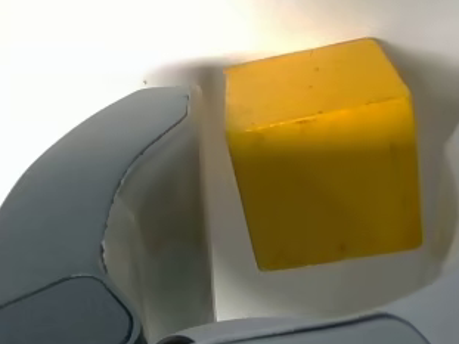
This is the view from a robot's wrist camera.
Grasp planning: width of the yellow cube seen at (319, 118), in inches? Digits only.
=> 1.5
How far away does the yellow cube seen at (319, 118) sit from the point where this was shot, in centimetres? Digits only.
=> 11.9
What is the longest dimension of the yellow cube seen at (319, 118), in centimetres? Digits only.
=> 5.4
